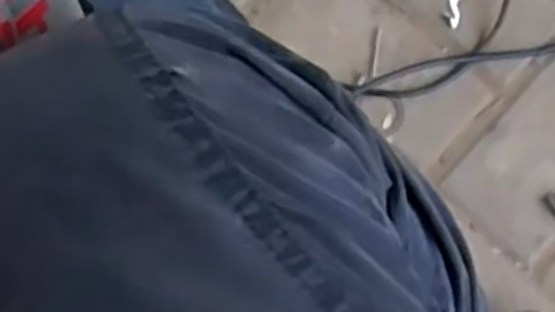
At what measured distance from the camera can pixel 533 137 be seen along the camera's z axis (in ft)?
2.191

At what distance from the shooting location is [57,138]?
23.5 cm

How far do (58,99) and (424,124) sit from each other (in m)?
0.463

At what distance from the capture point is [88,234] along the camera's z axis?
8.97 inches

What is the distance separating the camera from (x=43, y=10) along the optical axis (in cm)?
30.6

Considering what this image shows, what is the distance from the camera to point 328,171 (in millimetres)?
260

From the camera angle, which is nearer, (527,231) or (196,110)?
(196,110)

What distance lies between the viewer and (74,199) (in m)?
0.231

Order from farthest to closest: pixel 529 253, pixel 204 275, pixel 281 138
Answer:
pixel 529 253, pixel 281 138, pixel 204 275

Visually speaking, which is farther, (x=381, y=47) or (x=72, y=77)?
(x=381, y=47)

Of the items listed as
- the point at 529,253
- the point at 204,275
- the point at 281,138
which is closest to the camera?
the point at 204,275

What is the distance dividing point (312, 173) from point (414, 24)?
474mm

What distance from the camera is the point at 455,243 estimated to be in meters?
0.307

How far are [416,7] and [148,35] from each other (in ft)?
1.593

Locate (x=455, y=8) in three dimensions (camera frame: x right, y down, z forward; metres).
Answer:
(0.143, -0.118, 0.705)

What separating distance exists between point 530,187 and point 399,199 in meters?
0.382

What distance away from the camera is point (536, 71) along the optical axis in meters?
0.689

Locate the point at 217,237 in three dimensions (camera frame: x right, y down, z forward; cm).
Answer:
(-1.5, 2.1, 22.7)

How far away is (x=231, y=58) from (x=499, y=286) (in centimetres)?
41.6

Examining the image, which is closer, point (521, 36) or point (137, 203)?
point (137, 203)

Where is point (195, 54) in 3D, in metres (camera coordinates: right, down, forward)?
(-0.024, -0.029, 0.255)

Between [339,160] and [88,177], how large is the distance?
76 mm

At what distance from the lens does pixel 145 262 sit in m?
0.222
